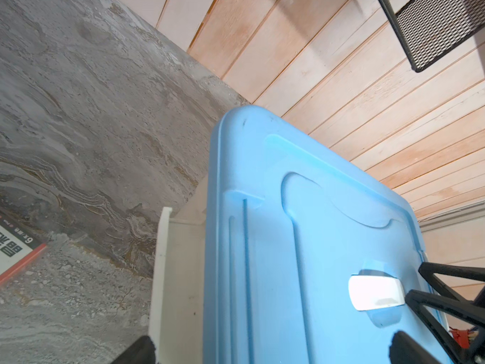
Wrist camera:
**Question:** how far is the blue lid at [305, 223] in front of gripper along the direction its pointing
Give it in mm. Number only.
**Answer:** 82

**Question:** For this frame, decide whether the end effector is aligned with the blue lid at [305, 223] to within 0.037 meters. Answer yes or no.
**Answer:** yes

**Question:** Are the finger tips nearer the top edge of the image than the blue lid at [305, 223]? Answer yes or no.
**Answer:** no

